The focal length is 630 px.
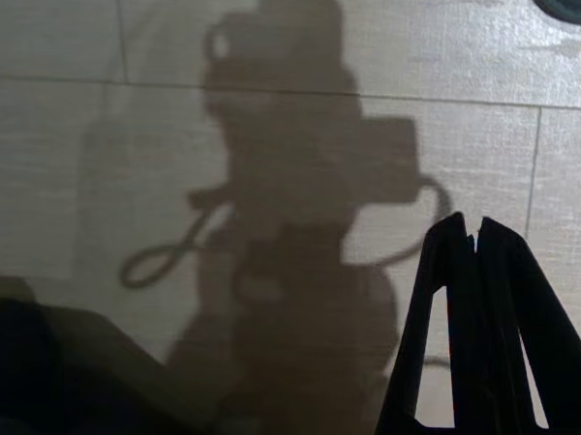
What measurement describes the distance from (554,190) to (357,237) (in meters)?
0.143

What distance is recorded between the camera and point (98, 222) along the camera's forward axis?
489 mm

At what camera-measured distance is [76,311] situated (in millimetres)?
515

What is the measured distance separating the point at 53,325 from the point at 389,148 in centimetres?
29.4

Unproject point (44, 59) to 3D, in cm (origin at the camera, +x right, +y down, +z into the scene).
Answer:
(-15.8, -10.3, 46.2)

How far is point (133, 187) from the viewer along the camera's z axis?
1.559ft

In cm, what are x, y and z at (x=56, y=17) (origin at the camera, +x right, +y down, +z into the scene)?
(-14.6, -12.8, 45.2)

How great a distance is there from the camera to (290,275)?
470mm

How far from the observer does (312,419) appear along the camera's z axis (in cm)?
50.2

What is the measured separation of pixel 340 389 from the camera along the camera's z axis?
48.9 cm

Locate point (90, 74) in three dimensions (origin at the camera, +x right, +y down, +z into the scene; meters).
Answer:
(-0.128, -0.094, 0.458)

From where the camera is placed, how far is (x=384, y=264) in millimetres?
451

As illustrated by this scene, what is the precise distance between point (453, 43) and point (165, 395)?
349mm

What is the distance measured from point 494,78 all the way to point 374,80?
0.259 feet

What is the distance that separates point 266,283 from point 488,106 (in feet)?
0.672

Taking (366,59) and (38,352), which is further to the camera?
(38,352)

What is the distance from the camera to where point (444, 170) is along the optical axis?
422mm

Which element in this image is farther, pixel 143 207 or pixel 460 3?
pixel 143 207

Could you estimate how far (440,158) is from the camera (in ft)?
1.379

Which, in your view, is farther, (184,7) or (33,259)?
(33,259)

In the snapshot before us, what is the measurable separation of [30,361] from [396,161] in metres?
0.304
